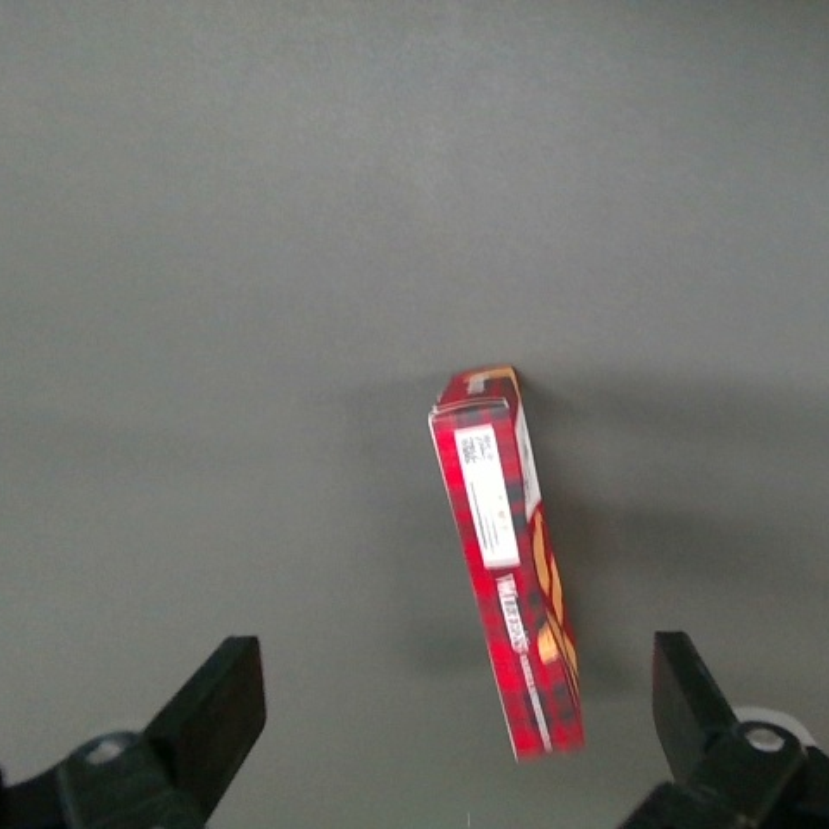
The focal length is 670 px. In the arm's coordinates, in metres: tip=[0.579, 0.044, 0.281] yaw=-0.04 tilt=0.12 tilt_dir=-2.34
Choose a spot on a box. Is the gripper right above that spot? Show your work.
Box: at (475, 422)
Going straight down, the gripper lands at: (506, 433)
Error right in the image ≈ -0.015 m
Error up in the image ≈ 0.006 m
Image right, in the arm's axes = (cos(yaw), sin(yaw)) = (cos(-0.04), sin(-0.04)) = (0.999, -0.040)
Image up, in the arm's axes = (-sin(yaw), cos(yaw)) = (0.040, 0.999)
Move = error right * image right + error up * image up = -0.015 * (0.999, -0.040) + 0.006 * (0.040, 0.999) = (-0.015, 0.007) m
Target = tip + move = (0.579, 0.044) + (-0.015, 0.007) = (0.564, 0.051) m
Distance to move = sqrt((-0.015)^2 + 0.007^2) = 0.017 m
Lined up (within 0.02 m)? 0.017 < 0.02, so yes
